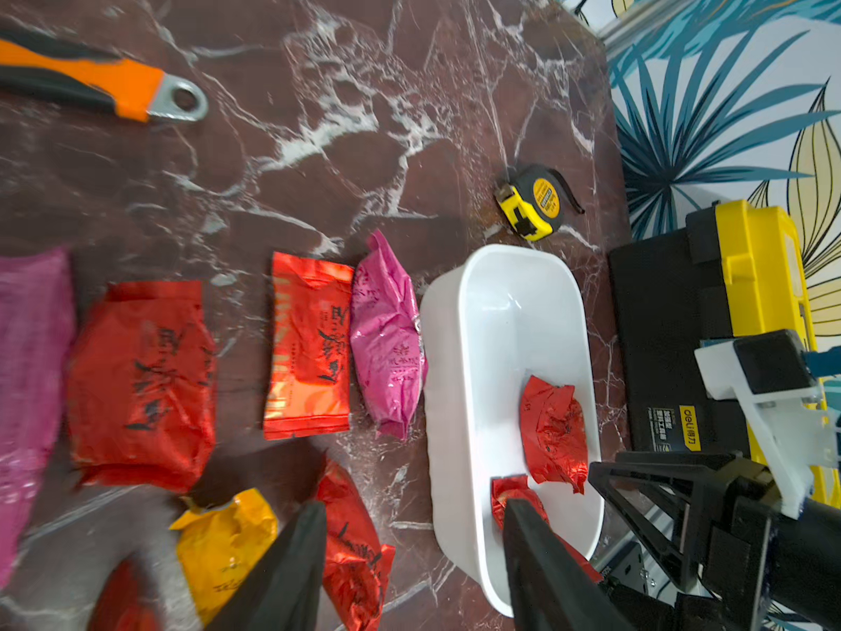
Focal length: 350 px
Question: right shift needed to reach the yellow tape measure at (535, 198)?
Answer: yes

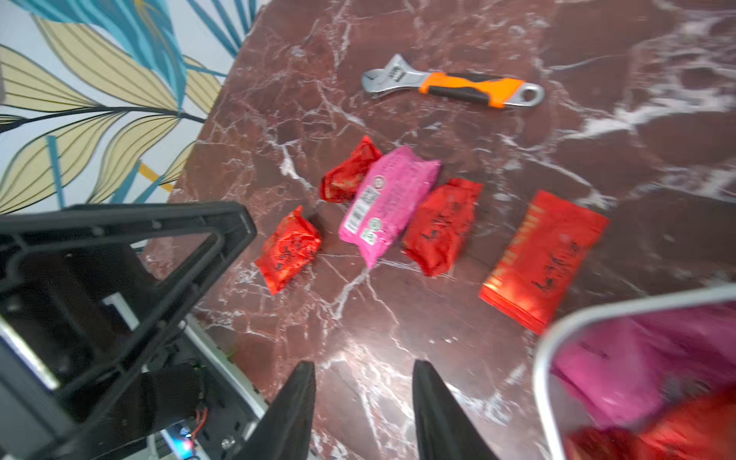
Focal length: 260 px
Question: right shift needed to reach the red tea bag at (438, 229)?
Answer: yes

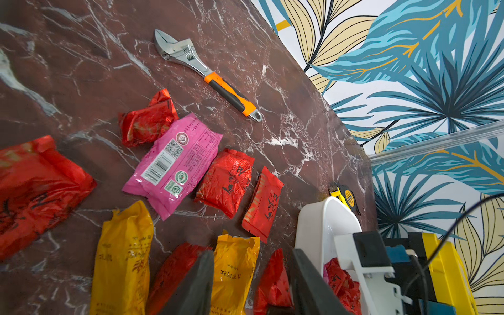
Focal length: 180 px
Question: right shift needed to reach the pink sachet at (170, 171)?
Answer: no

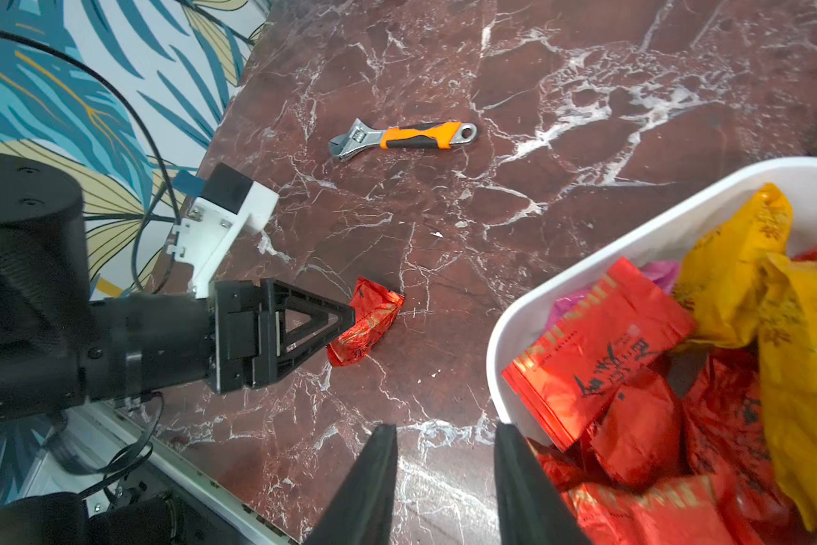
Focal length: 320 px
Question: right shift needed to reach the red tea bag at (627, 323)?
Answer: yes

